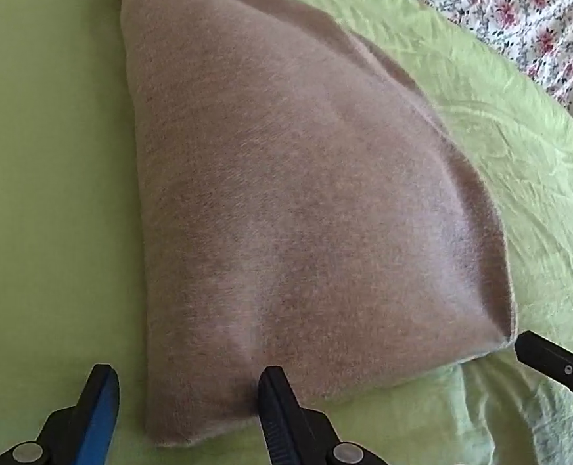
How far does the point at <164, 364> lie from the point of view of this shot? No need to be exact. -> 11 centimeters
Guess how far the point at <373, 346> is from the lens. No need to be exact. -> 15 centimeters
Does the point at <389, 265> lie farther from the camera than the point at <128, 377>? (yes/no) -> yes
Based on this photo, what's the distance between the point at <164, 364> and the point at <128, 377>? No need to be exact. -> 3 centimeters
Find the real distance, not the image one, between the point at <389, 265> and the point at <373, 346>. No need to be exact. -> 4 centimeters
